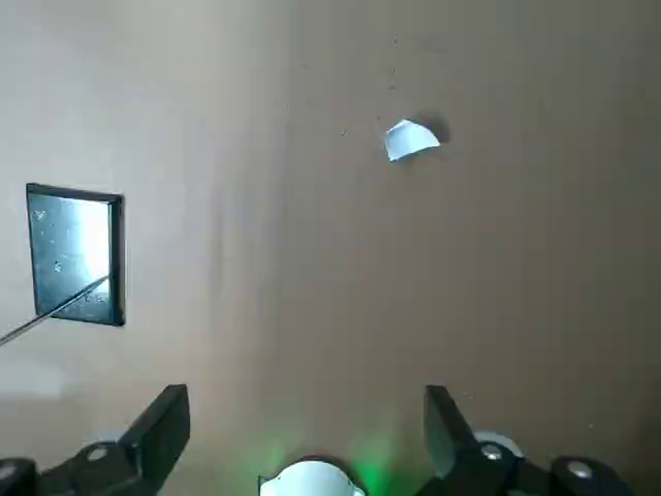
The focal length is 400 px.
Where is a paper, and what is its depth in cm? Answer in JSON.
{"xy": [407, 138], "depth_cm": 53.8}
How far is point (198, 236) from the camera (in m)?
0.588
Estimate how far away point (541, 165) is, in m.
0.557
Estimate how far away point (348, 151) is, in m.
0.553
